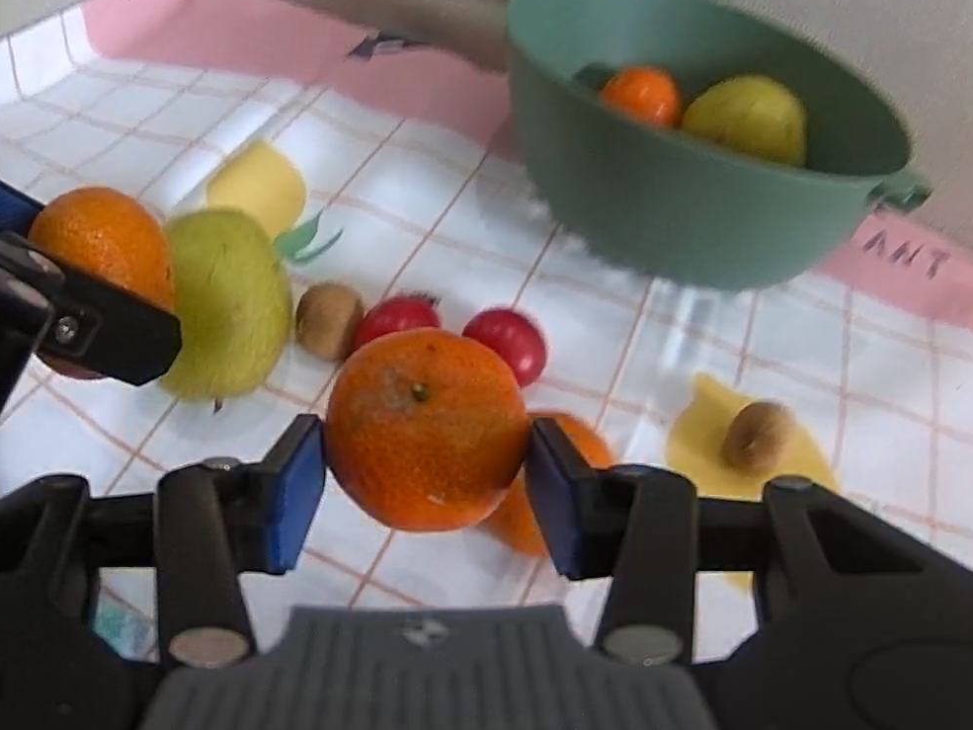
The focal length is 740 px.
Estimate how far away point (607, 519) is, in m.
0.093
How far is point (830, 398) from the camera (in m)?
0.272
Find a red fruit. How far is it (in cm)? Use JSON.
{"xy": [524, 345], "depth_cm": 26.2}
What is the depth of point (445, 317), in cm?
29.3
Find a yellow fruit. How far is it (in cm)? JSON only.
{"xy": [748, 113], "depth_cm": 33.3}
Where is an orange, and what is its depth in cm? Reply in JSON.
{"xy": [425, 421], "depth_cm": 12.5}
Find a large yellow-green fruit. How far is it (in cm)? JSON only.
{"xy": [232, 309], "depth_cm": 24.0}
